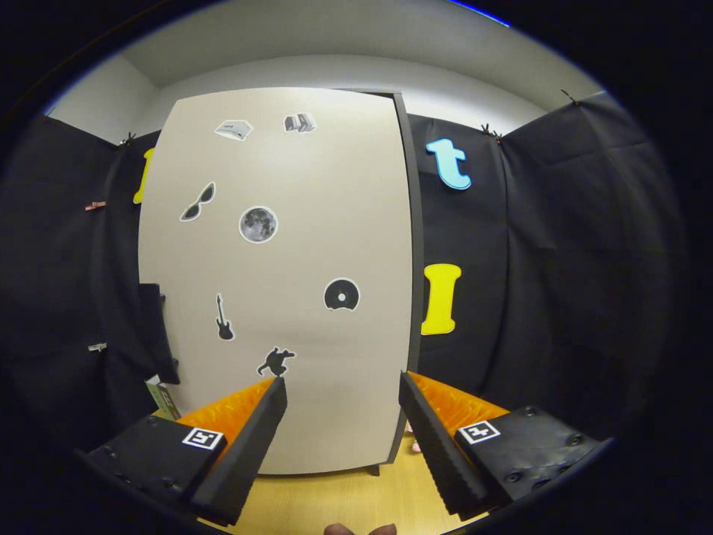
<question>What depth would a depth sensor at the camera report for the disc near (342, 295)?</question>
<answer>24.5 centimeters.</answer>
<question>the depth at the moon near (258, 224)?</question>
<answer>23.4 centimeters.</answer>
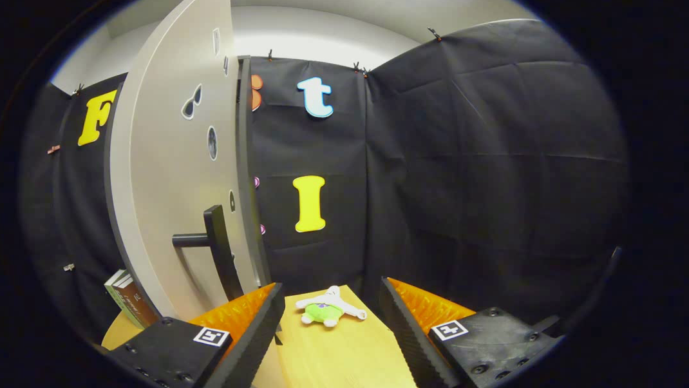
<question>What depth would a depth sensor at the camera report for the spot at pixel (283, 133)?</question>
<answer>90.2 centimeters.</answer>
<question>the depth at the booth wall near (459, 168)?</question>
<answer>68.6 centimeters.</answer>
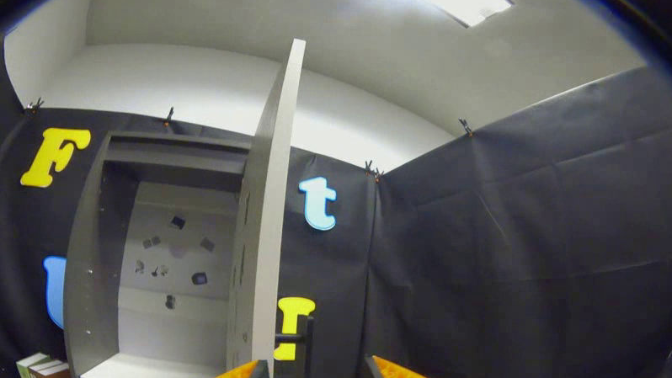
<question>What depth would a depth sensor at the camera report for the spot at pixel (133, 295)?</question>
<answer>56.6 centimeters.</answer>
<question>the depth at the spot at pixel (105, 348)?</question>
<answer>38.9 centimeters.</answer>
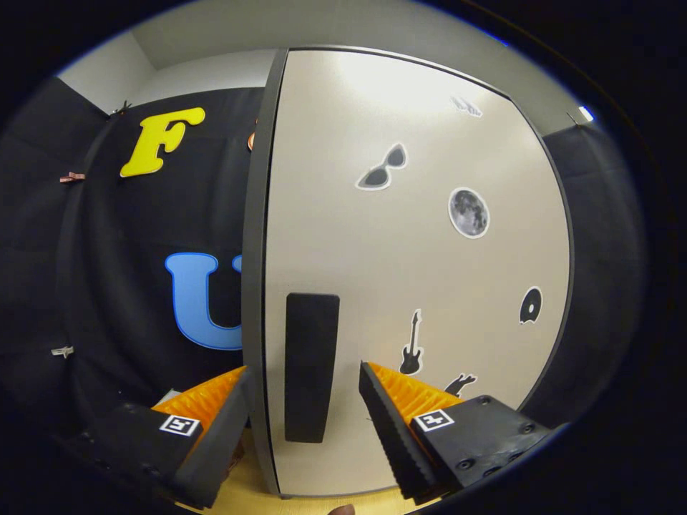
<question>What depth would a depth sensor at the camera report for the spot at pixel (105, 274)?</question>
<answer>37.5 centimeters.</answer>
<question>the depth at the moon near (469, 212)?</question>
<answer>15.2 centimeters.</answer>
